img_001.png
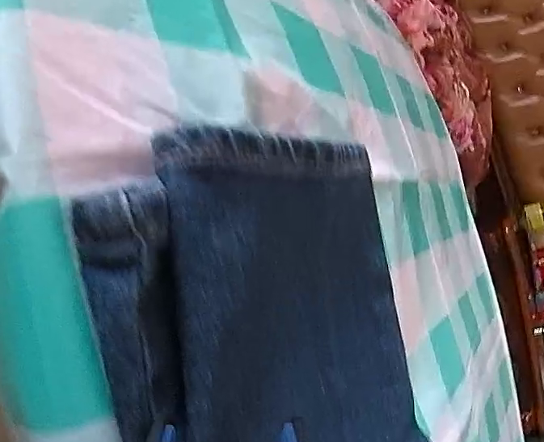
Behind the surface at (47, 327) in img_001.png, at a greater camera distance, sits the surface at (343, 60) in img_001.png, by 23.5 cm.
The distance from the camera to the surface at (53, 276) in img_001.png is 11.1 cm.
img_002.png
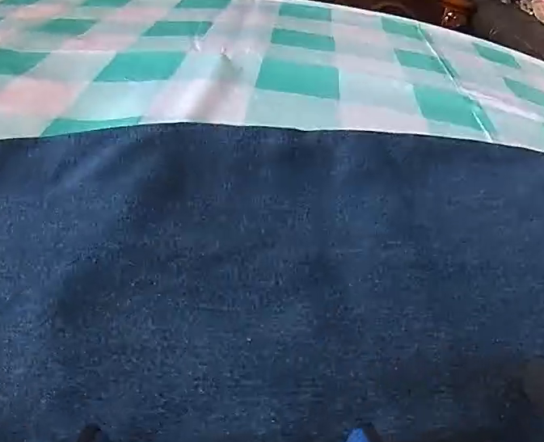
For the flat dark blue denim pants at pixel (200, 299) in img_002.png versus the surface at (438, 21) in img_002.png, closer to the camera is the flat dark blue denim pants at pixel (200, 299) in img_002.png.
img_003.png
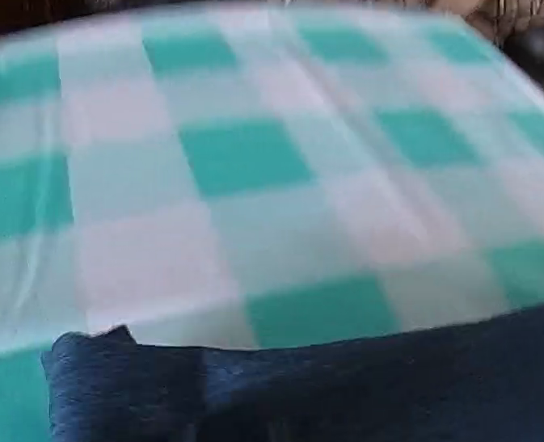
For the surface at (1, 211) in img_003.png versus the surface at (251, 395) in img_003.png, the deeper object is the surface at (1, 211) in img_003.png.
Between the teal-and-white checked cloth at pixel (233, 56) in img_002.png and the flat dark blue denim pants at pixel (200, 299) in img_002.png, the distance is 26.4 cm.
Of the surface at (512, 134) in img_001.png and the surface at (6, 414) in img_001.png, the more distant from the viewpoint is the surface at (512, 134) in img_001.png.
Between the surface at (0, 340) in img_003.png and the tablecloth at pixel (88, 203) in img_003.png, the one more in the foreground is the surface at (0, 340) in img_003.png.
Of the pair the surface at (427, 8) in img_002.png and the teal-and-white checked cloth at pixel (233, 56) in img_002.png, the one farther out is the surface at (427, 8) in img_002.png.
